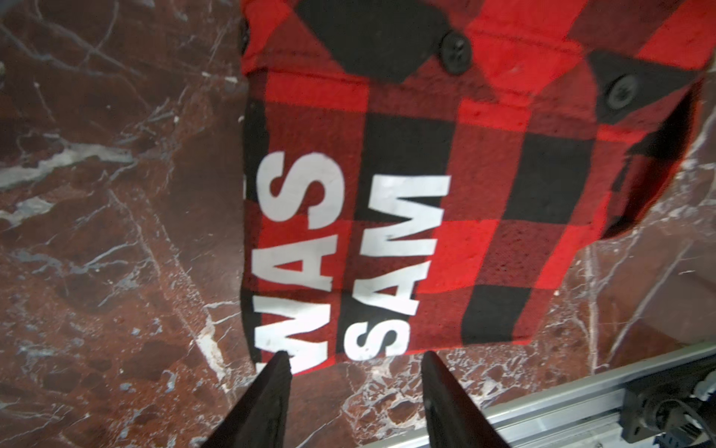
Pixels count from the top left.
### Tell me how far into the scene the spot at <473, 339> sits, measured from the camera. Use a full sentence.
In this image, the depth of the spot at <473, 339> is roughly 0.153 m.

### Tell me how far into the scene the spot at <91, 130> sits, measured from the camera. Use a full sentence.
In this image, the depth of the spot at <91, 130> is roughly 0.120 m.

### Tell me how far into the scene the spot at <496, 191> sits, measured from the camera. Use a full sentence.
In this image, the depth of the spot at <496, 191> is roughly 0.115 m.

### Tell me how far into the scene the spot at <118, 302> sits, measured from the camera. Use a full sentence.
In this image, the depth of the spot at <118, 302> is roughly 0.142 m.

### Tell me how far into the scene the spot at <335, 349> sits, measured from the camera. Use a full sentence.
In this image, the depth of the spot at <335, 349> is roughly 0.134 m.

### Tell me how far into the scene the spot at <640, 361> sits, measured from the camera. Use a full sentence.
In this image, the depth of the spot at <640, 361> is roughly 0.245 m.

